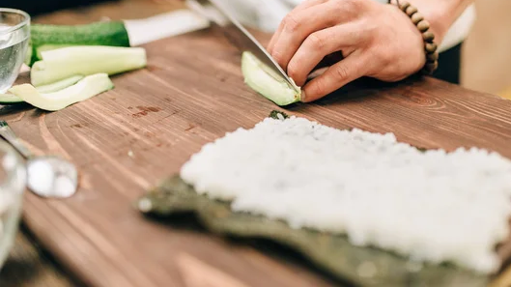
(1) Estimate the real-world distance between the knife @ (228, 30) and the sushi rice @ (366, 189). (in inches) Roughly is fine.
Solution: 11 inches
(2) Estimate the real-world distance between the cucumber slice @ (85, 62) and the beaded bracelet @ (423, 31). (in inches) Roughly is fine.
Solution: 10 inches
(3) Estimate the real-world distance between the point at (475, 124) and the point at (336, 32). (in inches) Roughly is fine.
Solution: 4 inches
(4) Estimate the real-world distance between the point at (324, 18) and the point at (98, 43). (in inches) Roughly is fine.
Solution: 8 inches
